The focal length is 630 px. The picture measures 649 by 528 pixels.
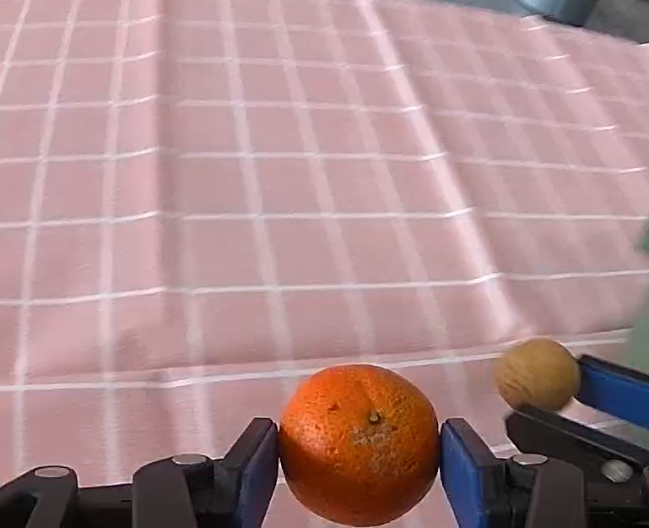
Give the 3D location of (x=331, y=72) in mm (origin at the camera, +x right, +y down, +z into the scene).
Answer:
(3, -129, 411)

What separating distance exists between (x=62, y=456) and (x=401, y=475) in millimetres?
151

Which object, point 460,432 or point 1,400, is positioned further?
point 1,400

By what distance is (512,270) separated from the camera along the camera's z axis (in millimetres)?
332

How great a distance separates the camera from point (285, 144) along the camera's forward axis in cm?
35.6

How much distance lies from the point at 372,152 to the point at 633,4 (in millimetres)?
1881

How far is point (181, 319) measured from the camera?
0.886 feet

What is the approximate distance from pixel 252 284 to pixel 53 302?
0.092 m

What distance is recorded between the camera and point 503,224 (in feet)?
1.161

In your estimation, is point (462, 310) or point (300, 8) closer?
point (462, 310)

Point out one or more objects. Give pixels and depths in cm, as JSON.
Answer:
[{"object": "bench", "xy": [110, 193], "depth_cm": 30.7}, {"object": "orange", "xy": [359, 444], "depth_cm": 13.3}]

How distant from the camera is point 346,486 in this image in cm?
13.1

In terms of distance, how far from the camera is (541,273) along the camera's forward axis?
33.5cm

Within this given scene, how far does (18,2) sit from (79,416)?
1.077 ft

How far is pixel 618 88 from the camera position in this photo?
50.1cm

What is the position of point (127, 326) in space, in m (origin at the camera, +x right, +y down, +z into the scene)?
(-0.085, 0.026, 0.262)

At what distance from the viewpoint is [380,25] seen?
460 millimetres

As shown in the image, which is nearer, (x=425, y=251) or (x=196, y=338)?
(x=196, y=338)
